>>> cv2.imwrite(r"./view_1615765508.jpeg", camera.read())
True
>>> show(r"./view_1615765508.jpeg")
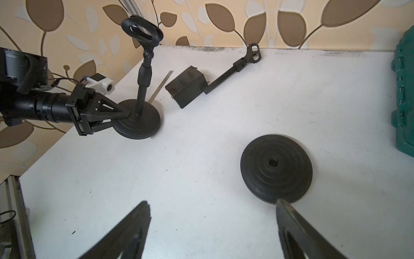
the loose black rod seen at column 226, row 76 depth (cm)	41
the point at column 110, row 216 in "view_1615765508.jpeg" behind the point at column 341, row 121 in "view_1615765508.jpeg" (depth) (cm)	4
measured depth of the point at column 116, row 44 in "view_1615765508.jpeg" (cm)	64
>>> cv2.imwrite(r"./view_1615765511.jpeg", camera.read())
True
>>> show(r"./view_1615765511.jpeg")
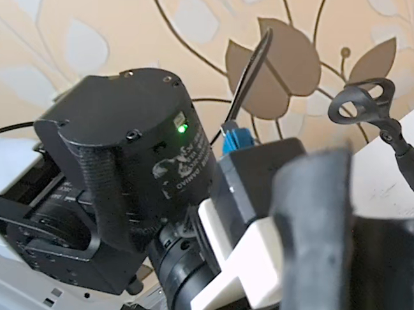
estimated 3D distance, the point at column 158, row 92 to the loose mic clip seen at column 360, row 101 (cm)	17
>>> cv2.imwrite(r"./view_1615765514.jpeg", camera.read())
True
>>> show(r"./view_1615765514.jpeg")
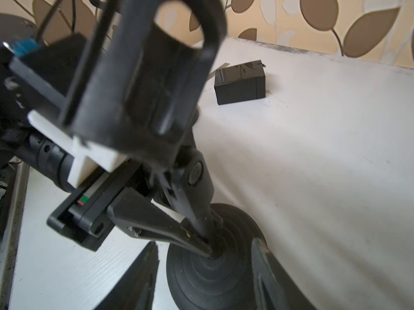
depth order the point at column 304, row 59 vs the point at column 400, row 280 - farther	point at column 304, row 59
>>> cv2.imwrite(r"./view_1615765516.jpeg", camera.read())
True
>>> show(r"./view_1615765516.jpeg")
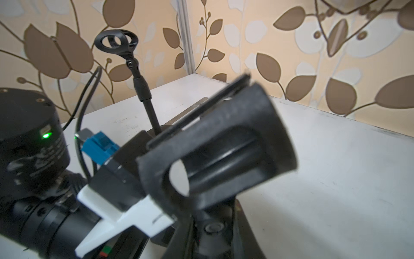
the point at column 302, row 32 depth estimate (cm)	39
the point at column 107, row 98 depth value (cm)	59
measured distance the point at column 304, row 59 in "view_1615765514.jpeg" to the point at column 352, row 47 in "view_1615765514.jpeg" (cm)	10
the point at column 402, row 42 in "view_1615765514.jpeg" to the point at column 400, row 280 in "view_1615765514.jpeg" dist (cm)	40
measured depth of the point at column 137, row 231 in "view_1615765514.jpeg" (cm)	13
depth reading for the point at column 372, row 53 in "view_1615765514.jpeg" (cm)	37
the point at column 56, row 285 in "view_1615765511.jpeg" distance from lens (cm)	51
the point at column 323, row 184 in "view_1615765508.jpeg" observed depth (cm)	22
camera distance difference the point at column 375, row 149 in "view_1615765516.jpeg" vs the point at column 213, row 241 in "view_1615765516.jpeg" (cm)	23
